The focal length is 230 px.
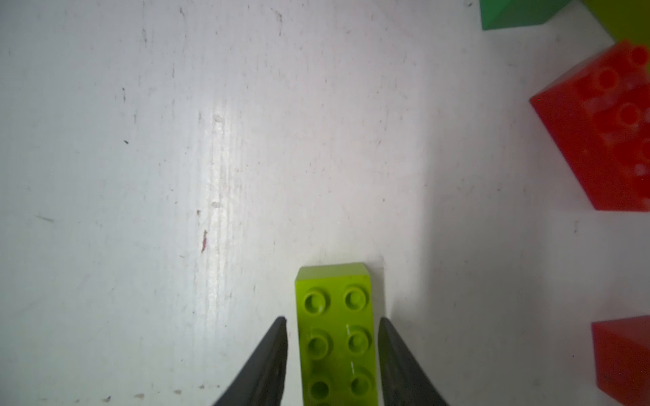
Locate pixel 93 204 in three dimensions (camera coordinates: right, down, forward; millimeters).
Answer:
(-114, 1, 111)

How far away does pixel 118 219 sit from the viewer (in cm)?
11.1

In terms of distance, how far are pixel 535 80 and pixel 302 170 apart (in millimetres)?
126

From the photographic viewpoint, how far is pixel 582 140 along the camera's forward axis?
104mm

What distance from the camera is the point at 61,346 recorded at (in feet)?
0.364

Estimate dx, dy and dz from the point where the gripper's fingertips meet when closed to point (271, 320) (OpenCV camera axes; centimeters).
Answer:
(-2.9, 0.4, 1.8)

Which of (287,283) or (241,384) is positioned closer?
(241,384)

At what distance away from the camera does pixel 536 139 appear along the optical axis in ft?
0.381

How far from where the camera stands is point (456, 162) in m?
0.115

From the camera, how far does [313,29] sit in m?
0.113

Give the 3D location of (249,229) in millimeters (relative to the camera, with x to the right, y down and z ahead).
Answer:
(-39, 13, 113)

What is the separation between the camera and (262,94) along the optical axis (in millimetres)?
113

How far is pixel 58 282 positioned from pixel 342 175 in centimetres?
14.7

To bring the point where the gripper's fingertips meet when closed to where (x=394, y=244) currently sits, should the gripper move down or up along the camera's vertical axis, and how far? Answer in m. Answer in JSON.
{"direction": "up", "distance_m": 0.031}

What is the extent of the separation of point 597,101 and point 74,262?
24.7 cm

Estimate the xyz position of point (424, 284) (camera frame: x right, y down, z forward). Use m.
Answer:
(0.049, 0.039, 0.115)

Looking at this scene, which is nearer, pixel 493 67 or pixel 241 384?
pixel 241 384

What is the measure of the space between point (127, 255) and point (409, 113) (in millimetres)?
154

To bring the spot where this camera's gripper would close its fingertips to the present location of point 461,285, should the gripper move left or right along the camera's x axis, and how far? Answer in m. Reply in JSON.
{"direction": "right", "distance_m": 0.067}

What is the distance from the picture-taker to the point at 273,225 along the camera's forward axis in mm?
113

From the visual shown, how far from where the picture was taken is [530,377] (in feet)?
0.383

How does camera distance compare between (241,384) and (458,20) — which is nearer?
(241,384)

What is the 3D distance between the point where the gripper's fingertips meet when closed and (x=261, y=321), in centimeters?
3.8

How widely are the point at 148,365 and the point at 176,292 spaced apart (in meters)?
0.036

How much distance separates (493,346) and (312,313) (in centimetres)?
9.8
